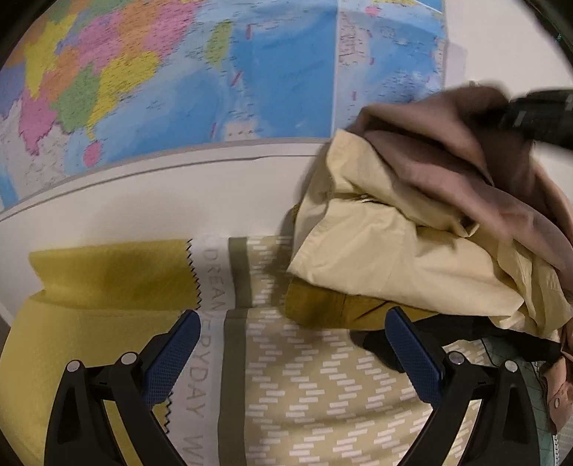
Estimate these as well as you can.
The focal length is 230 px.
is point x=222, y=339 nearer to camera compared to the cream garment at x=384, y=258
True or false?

false

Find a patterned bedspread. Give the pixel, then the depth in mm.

x=321, y=399, 150 millimetres

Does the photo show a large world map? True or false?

true

